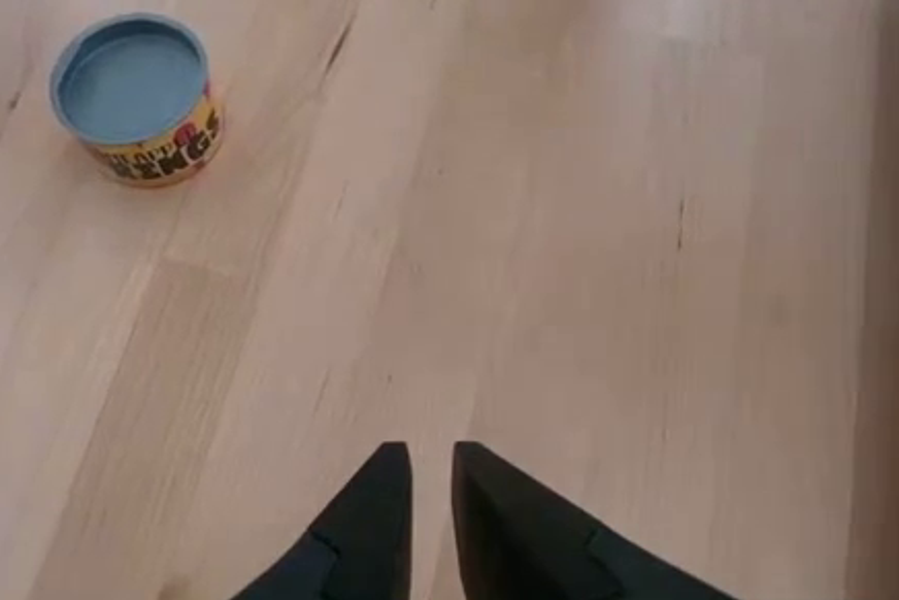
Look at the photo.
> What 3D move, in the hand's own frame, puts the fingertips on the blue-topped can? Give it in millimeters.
108 millimeters left, 64 millimeters up, 199 millimeters forward
